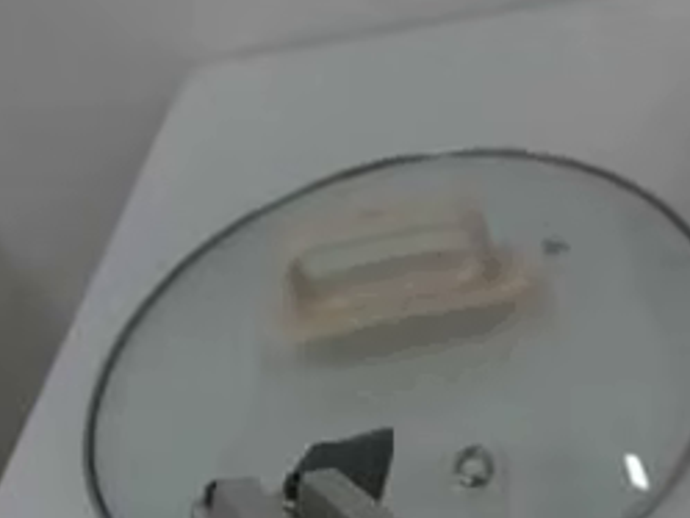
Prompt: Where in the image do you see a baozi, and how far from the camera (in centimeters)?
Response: I'd need a view that shows the baozi, and this one doesn't.

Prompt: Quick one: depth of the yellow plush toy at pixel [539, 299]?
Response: I can't find the yellow plush toy in this picture.

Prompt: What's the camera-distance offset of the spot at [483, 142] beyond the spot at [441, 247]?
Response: Approximately 14.6 cm.

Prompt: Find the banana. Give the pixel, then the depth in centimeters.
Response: I don't see any banana in this image.

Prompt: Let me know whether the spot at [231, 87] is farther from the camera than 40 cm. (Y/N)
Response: Y.

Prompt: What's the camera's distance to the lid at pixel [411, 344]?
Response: Approximately 40.1 cm.

